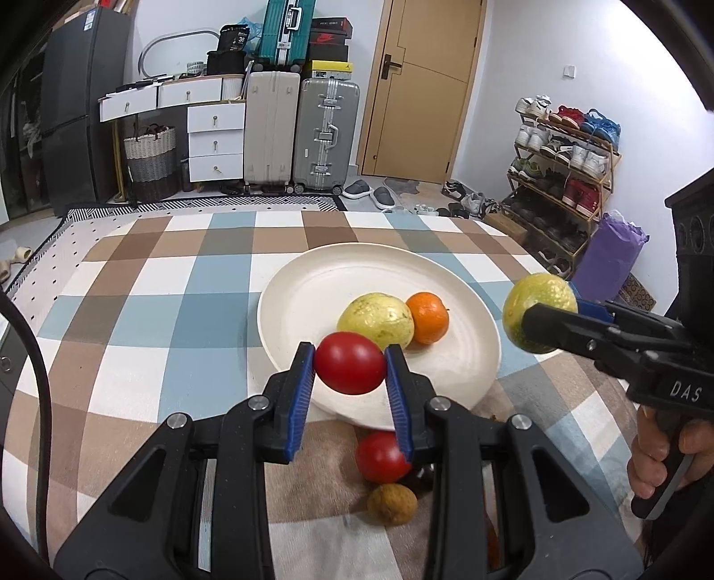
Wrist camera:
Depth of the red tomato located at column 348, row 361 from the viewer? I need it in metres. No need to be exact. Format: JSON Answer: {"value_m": 0.11}
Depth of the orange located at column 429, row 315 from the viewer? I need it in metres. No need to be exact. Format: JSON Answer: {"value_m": 0.20}
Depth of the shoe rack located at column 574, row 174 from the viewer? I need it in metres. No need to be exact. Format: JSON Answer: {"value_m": 1.03}
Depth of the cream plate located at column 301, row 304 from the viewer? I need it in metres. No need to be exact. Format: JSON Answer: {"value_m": 0.23}
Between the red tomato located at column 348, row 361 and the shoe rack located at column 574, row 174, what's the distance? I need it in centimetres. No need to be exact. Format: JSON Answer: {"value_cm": 164}
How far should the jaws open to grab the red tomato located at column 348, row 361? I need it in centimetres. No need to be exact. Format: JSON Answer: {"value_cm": 3}
